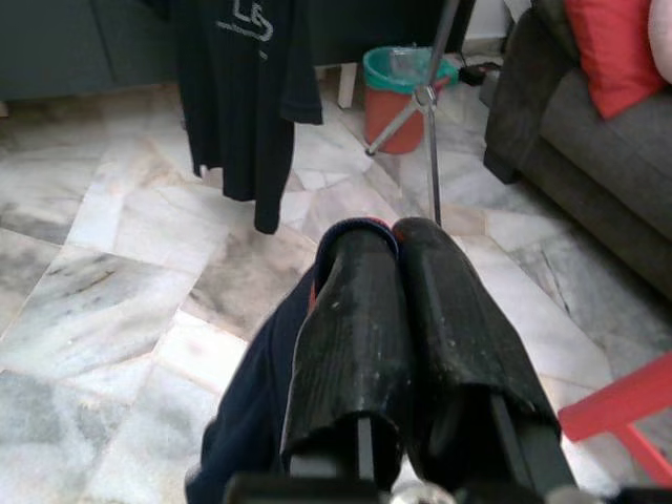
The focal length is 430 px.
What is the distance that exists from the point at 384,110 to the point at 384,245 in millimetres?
1215

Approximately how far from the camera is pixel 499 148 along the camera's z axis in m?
1.245

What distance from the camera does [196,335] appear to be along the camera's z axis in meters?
0.856

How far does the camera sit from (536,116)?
1092 millimetres

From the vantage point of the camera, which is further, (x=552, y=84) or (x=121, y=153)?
(x=121, y=153)

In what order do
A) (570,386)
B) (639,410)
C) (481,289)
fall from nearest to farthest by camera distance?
(481,289), (639,410), (570,386)

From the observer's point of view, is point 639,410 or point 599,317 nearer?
point 639,410

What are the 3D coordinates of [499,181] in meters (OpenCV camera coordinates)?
(0.495, -0.193, 1.294)

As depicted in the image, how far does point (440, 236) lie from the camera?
0.280 feet

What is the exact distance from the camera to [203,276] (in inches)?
37.64

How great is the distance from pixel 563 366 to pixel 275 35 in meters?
0.831

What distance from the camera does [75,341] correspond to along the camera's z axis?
0.826m

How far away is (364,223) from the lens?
0.287ft

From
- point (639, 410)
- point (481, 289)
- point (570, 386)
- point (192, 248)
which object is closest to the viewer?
point (481, 289)

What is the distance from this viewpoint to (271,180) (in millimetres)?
830

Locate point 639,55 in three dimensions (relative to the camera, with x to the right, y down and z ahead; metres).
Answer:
(0.592, -0.369, 0.832)

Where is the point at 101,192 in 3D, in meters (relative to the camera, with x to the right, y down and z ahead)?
(-0.618, -0.136, 1.118)

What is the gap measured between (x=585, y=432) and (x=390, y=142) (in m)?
0.893

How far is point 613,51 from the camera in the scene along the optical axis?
843 millimetres

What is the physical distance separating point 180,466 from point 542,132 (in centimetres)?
107.5

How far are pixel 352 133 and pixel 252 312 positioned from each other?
2.441ft

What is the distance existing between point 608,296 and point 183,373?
0.971 meters

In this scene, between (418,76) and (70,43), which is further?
(418,76)
